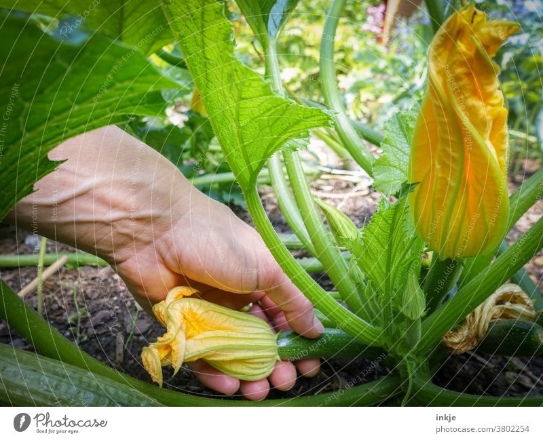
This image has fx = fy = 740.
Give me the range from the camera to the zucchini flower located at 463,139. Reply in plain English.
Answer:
Estimated at 13.6 inches.
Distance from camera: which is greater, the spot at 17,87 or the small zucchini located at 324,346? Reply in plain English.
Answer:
The small zucchini located at 324,346, it's more distant.
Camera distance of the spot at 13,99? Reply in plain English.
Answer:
I'd estimate 12.7 inches.
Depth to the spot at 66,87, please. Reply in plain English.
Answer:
12.6 inches or so.
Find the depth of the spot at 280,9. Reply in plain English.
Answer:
It's 18.3 inches away.
